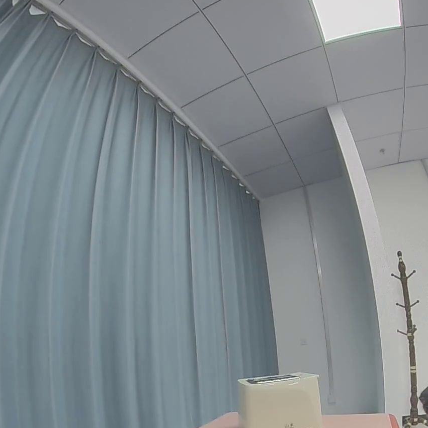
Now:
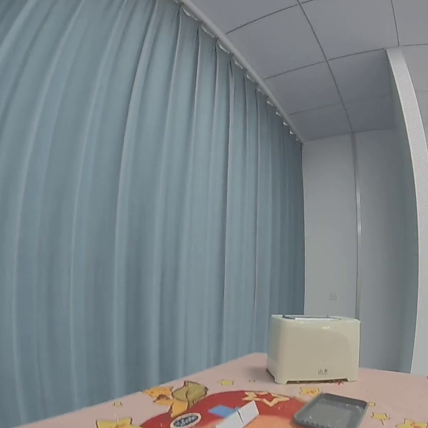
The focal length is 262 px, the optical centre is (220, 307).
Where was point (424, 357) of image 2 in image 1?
[396, 388]
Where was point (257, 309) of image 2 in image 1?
[230, 366]
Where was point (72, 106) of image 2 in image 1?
[42, 191]
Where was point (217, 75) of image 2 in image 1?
[174, 148]
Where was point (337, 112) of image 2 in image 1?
[288, 169]
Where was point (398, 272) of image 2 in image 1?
[362, 310]
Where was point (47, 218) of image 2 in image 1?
[24, 300]
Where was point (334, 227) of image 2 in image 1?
[296, 276]
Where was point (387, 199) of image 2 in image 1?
[342, 243]
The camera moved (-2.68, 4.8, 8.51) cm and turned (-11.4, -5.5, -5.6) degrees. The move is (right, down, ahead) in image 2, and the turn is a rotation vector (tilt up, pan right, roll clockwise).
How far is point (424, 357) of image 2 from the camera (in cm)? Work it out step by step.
Same point in image 1: (396, 388)
Lens distortion: too large to triangulate
Depth ≈ 134.8 cm
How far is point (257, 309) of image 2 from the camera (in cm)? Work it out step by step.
Same point in image 1: (230, 366)
Lens distortion: small
With the camera's turn undone = (230, 366) rotated by (11.4, 5.5, 5.6) degrees = (252, 315)
Parallax in y = 315 - 309 = 6 px, too small to triangulate
Depth ≈ 205.6 cm
